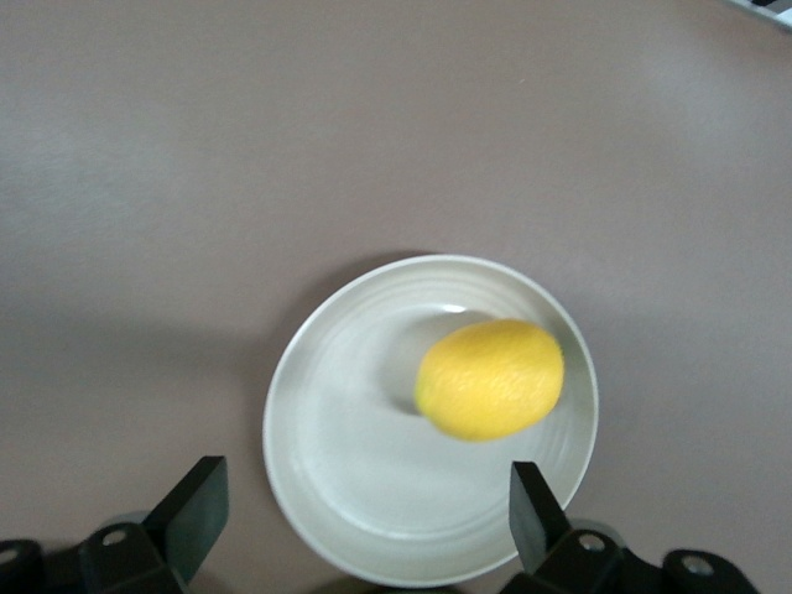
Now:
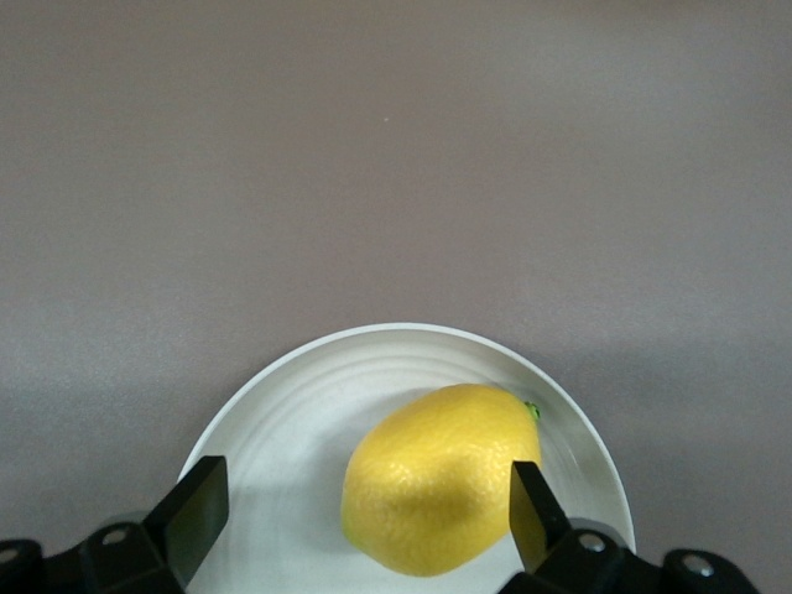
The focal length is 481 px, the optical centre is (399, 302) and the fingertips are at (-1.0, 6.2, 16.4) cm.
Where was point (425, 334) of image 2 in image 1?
[501, 274]
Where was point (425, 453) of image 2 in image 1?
[495, 365]
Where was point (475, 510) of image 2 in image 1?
[516, 410]
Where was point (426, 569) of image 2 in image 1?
[470, 437]
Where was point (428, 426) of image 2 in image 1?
[502, 347]
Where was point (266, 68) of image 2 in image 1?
out of view
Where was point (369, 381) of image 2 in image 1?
[444, 295]
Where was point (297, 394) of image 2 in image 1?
[389, 289]
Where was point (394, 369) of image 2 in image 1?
[465, 291]
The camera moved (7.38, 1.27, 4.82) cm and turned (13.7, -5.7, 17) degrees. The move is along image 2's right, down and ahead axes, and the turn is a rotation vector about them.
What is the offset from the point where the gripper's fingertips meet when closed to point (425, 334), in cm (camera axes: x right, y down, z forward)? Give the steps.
Match in image 1: (501, 274)
Lens distortion: small
Corrected for the turn = (501, 274) rotated by (-13.7, 5.7, -17) degrees = (557, 352)
Shift in x = 557 - 425 = 132 px
Pixels from centre = 557 - 399 = 158 px
Depth = (focal length * move right - pixels from centre * move ahead) / shift = (481 * 7.38 - 158 * 4.82) / 132 = (3549.78 - 761.56) / 132 = 2788.22 / 132 = 21.1 cm
Right of the camera = (x - centre x) * depth / focal length = (425 - 399) * 21.1 / 481 = 1.1 cm
Down from the camera = (y - centre y) * depth / focal length = (334 - 302) * 21.1 / 481 = 1.4 cm
From the fingertips = (right, down, depth) - fingertips = (1.1, 1.4, 21.1) - (-1.0, 6.2, 16.4) = (2.1, -4.8, 4.7) cm
Between the fingers? no
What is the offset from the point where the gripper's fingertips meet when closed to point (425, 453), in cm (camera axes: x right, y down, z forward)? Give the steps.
Match in image 1: (495, 365)
Lens distortion: small
Corrected for the turn = (495, 365) rotated by (-13.7, 5.7, -17) degrees = (586, 448)
Shift in x = 586 - 425 = 161 px
Pixels from centre = 586 - 399 = 187 px
Depth = (focal length * move right - pixels from centre * move ahead) / shift = (481 * 7.38 - 187 * 4.82) / 161 = (3549.78 - 901.34) / 161 = 2648.44 / 161 = 16.4 cm
Right of the camera = (x - centre x) * depth / focal length = (425 - 399) * 16.4 / 481 = 0.9 cm
Down from the camera = (y - centre y) * depth / focal length = (453 - 302) * 16.4 / 481 = 5.1 cm
From the fingertips = (right, down, depth) - fingertips = (0.9, 5.1, 16.4) - (-1.0, 6.2, 16.4) = (1.9, -1.1, 0.0) cm
Between the fingers? yes
